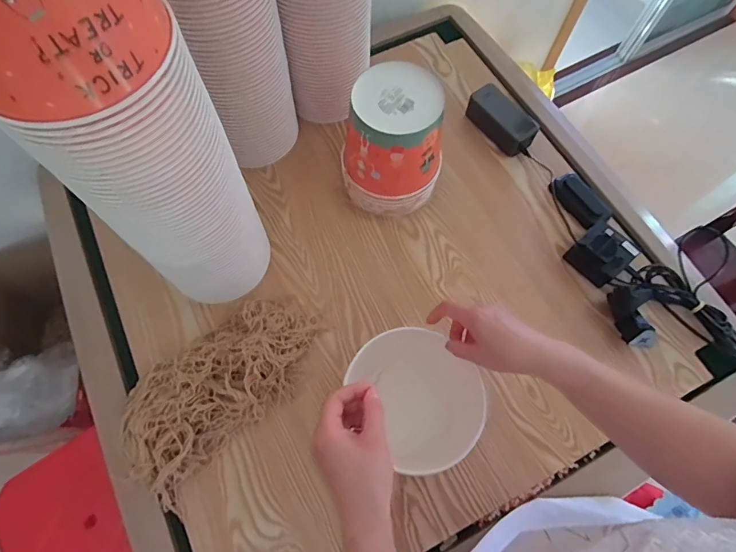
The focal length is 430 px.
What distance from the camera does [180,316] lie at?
66.0 cm

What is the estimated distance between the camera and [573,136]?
818 millimetres

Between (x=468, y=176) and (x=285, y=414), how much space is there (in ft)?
1.674

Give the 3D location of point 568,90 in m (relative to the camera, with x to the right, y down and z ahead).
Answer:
(0.944, -0.873, 2.053)

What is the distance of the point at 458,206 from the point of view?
0.754m

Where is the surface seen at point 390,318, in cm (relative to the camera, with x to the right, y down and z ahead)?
(3.4, 6.5, 66.6)

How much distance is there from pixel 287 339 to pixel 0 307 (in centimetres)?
84.3

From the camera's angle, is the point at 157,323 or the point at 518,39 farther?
the point at 518,39

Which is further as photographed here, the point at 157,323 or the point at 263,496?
the point at 157,323

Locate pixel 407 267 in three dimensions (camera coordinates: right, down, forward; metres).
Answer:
(0.064, -0.014, 0.703)

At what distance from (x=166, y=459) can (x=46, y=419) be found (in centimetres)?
46.9

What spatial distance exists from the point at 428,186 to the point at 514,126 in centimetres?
19.6

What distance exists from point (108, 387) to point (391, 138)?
537 millimetres

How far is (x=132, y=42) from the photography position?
0.294 meters

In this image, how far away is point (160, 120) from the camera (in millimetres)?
376

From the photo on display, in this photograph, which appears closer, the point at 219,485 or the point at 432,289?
the point at 219,485

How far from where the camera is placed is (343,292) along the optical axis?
0.682 m

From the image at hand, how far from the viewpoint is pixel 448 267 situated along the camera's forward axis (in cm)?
70.4

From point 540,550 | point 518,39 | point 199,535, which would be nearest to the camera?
point 540,550

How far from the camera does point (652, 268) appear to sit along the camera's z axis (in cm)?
67.7

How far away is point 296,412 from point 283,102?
1.637 ft

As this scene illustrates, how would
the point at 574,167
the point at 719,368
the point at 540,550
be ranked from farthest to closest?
the point at 574,167 > the point at 719,368 > the point at 540,550

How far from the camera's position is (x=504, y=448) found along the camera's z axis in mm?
606
